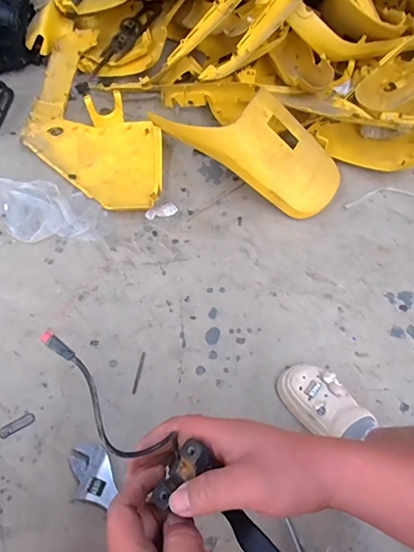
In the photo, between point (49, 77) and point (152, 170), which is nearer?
point (152, 170)

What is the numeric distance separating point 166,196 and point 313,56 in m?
0.738

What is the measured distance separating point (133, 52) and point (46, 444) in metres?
1.303

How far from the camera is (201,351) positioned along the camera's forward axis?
91.0cm

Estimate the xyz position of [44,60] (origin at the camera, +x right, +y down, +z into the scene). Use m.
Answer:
(-0.592, -0.788, 1.467)

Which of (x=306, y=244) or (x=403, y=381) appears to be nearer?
(x=403, y=381)

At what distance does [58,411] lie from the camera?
0.836 metres

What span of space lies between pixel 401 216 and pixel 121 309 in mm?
816

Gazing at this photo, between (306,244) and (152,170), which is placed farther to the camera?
(152,170)

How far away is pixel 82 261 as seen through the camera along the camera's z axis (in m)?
1.035

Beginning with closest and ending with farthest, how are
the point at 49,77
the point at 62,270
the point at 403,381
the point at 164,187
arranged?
the point at 403,381 → the point at 62,270 → the point at 164,187 → the point at 49,77

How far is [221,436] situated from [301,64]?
1.464 meters

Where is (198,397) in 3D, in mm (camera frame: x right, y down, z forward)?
(-17, 261, 866)

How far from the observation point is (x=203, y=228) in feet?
3.598

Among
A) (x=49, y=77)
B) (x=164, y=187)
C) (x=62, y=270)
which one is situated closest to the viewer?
(x=62, y=270)

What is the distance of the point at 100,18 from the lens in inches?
62.39

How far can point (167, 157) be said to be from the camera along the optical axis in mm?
1226

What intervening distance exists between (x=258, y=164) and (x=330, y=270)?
0.334 meters

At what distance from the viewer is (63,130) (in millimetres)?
1268

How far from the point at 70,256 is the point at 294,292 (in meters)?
0.580

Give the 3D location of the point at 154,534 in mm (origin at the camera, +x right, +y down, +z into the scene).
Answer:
(-37, 185, 286)

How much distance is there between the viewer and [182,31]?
1.497 metres

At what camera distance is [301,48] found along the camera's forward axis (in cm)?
139.1
